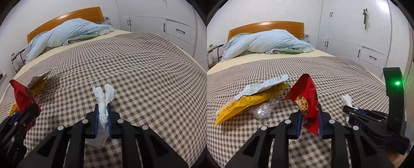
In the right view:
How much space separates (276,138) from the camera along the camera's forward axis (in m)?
0.057

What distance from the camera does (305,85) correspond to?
0.364 feet

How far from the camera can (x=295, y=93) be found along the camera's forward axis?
11.4cm

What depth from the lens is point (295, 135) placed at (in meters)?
0.067
